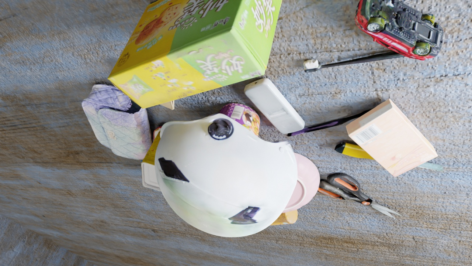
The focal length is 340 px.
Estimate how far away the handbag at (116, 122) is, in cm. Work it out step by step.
Edge pixels: (83, 99), (149, 148)
Physical size ≈ 18.5 cm
Size in pixels = √((149 - 83)² + (148 - 99)²) = 82 px
Distance = focal length · physical size / size in pixels = 340 · 18.5 / 82 = 76.7 cm
